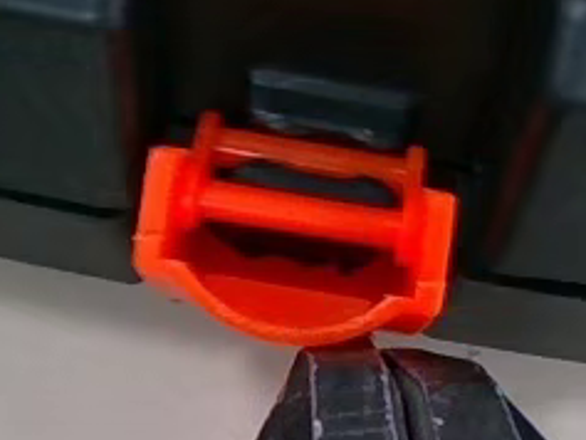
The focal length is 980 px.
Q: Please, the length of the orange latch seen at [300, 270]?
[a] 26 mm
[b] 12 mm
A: [a]
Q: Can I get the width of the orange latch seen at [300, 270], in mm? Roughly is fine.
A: 17 mm.
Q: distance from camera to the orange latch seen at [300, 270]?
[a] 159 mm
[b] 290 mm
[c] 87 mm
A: [c]
